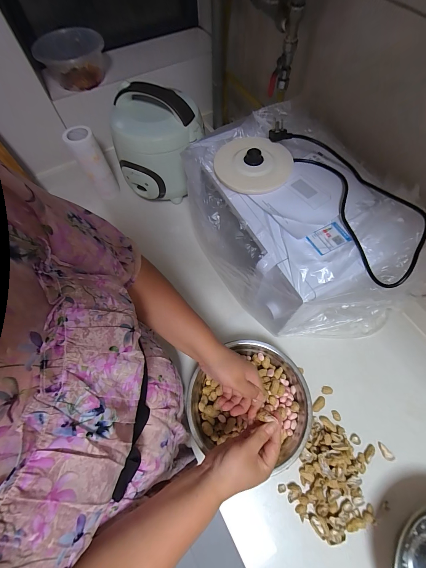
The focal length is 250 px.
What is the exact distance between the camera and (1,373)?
7.39 inches

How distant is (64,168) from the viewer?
2.409ft

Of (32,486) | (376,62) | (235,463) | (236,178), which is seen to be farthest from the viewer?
(376,62)

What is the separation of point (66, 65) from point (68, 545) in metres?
0.871

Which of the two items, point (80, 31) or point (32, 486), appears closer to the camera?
point (32, 486)

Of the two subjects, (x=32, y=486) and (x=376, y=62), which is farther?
(x=376, y=62)

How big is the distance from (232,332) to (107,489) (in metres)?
0.431

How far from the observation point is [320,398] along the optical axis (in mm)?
532

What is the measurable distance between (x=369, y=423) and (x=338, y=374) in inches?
4.12

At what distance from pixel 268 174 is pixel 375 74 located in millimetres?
362

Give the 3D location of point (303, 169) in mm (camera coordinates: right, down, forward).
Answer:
(178, -225, 490)

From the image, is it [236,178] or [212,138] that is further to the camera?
[212,138]

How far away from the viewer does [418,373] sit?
0.554 metres

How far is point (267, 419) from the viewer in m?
0.355

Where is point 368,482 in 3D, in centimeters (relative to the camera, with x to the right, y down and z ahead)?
(29.8, 38.0, 47.7)

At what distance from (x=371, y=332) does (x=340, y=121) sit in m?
0.514

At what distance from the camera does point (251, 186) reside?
1.489 ft

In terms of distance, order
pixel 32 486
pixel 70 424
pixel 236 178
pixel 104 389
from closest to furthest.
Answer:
1. pixel 32 486
2. pixel 70 424
3. pixel 104 389
4. pixel 236 178

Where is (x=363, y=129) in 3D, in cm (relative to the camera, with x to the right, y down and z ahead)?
(37.1, -38.2, 61.3)

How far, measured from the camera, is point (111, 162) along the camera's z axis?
0.822 metres

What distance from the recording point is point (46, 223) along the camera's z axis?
21.6cm

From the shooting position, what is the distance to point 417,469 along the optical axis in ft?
1.567

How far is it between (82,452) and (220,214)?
15.61 inches
